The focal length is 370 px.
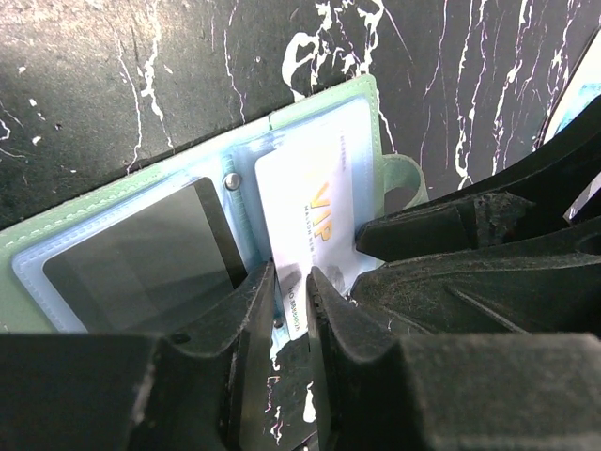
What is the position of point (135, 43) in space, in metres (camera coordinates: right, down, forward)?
(-0.045, -0.052, 0.103)

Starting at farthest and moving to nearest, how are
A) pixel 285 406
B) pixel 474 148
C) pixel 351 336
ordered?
pixel 474 148
pixel 285 406
pixel 351 336

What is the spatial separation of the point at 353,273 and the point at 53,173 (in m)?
0.14

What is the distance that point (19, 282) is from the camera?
0.329ft

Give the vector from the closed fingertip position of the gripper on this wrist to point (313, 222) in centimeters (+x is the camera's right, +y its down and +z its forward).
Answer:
(1.0, -2.1, 0.4)

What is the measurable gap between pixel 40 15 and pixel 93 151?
3.4 cm

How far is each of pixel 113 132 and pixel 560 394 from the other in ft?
0.37

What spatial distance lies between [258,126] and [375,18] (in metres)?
0.08

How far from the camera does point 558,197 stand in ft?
0.50

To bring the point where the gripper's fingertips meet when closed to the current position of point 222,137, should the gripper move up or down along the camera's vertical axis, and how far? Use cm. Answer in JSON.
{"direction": "up", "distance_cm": 5.0}

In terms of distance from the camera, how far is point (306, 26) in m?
0.14

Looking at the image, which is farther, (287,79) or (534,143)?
(534,143)

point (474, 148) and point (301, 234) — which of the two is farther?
point (474, 148)

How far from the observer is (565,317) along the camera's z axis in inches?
5.04

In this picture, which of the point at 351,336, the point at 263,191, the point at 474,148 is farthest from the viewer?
the point at 474,148

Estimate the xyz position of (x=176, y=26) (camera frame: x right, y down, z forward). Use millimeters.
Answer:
(-35, -60, 108)

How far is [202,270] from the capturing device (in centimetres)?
13.4

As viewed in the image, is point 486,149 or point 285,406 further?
point 486,149

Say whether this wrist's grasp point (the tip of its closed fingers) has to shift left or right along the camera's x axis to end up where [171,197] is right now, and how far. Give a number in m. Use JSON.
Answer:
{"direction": "left", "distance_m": 0.038}

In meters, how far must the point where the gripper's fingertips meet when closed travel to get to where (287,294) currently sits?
0.01

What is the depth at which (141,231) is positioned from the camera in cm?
11.6

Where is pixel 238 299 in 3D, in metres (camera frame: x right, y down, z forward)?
(-0.016, 0.020, 0.104)

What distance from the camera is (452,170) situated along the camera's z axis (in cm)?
23.9

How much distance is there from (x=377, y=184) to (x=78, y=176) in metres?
0.13

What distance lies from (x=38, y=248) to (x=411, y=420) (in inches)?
4.21

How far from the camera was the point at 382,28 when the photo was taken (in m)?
0.16

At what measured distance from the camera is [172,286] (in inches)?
5.07
